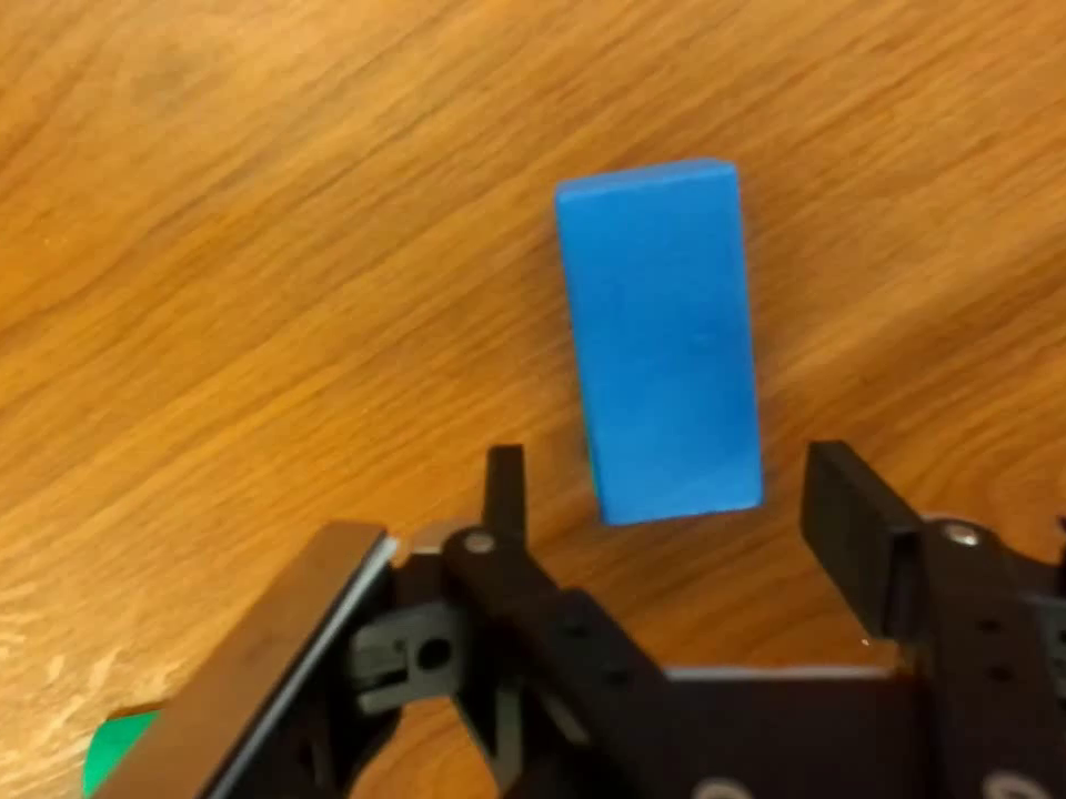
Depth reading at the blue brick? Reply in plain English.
Roughly 152 mm from the viewpoint.

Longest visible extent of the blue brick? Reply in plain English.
68 mm end to end.

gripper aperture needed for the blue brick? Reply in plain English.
32 mm

